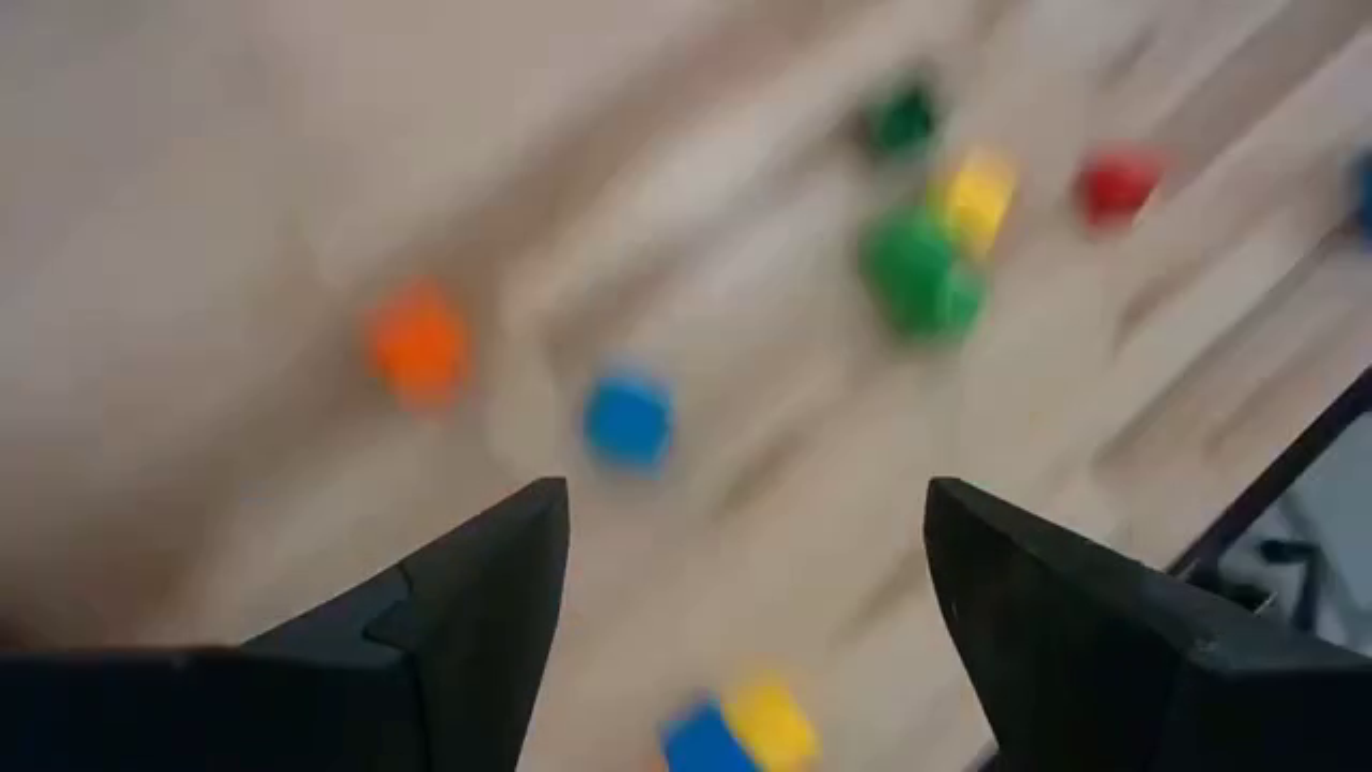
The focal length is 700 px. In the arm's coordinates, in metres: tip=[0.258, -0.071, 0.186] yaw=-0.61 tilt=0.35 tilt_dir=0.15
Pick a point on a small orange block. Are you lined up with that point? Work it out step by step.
Small orange block: pixel (416, 329)
Spot straight below the gripper: (597, 389)
Gap right in the image ≈ -0.072 m
Gap up in the image ≈ 0.026 m
Image right, in the arm's axes = (cos(yaw), sin(yaw)) = (cos(-0.61), sin(-0.61)) = (0.820, -0.573)
Image up, in the arm's axes = (-sin(yaw), cos(yaw)) = (0.573, 0.820)
Move = gap right · image right + gap up · image up = -0.072 · (0.820, -0.573) + 0.026 · (0.573, 0.820) = (-0.044, 0.063) m
New position = tip + move = (0.258, -0.071) + (-0.044, 0.063) = (0.214, -0.008) m
Length of the move = √((-0.044)² + 0.063²) = 0.077 m
Lined up (within 0.02 m)? 0.077 ≥ 0.02, so no
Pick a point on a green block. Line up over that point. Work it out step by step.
Green block: pixel (927, 286)
Spot straight below the gripper: (597, 389)
Gap right in the image ≈ 0.151 m
Gap up in the image ≈ 0.044 m
Image right, in the arm's axes = (cos(yaw), sin(yaw)) = (cos(-0.61), sin(-0.61)) = (0.820, -0.573)
Image up, in the arm's axes = (-sin(yaw), cos(yaw)) = (0.573, 0.820)
Move = gap right · image right + gap up · image up = 0.151 · (0.820, -0.573) + 0.044 · (0.573, 0.820) = (0.149, -0.050) m
New position = tip + move = (0.258, -0.071) + (0.149, -0.050) = (0.407, -0.121) m
Length of the move = √(0.149² + (-0.050)²) = 0.157 m
Lined up to begin with (within 0.02 m)? 0.157 ≥ 0.02, so no
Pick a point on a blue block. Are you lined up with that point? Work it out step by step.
Blue block: pixel (627, 425)
Spot straight below the gripper: (597, 389)
Gap right in the image ≈ 0.012 m
Gap up in the image ≈ -0.015 m
Image right, in the arm's axes = (cos(yaw), sin(yaw)) = (cos(-0.61), sin(-0.61)) = (0.820, -0.573)
Image up, in the arm's axes = (-sin(yaw), cos(yaw)) = (0.573, 0.820)
Move = gap right · image right + gap up · image up = 0.012 · (0.820, -0.573) + (-0.015) · (0.573, 0.820) = (0.001, -0.019) m
New position = tip + move = (0.258, -0.071) + (0.001, -0.019) = (0.259, -0.090) m
Length of the move = √(0.001² + (-0.019)²) = 0.019 m
Lined up (within 0.02 m)? 0.019 < 0.02, so yes
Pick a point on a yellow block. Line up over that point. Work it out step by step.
Yellow block: pixel (974, 196)
Spot straight below the gripper: (597, 389)
Gap right in the image ≈ 0.168 m
Gap up in the image ≈ 0.084 m
Image right, in the arm's axes = (cos(yaw), sin(yaw)) = (cos(-0.61), sin(-0.61)) = (0.820, -0.573)
Image up, in the arm's axes = (-sin(yaw), cos(yaw)) = (0.573, 0.820)
Move = gap right · image right + gap up · image up = 0.168 · (0.820, -0.573) + 0.084 · (0.573, 0.820) = (0.186, -0.027) m
New position = tip + move = (0.258, -0.071) + (0.186, -0.027) = (0.444, -0.098) m
Length of the move = √(0.186² + (-0.027)²) = 0.188 m
Lined up to begin with (within 0.02 m)? 0.188 ≥ 0.02, so no
